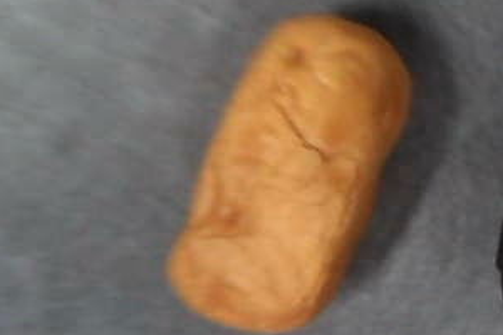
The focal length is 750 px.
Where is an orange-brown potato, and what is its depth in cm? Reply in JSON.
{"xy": [316, 114], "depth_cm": 19.9}
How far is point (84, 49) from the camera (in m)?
0.276
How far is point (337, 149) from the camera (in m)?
0.196
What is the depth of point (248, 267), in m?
0.199
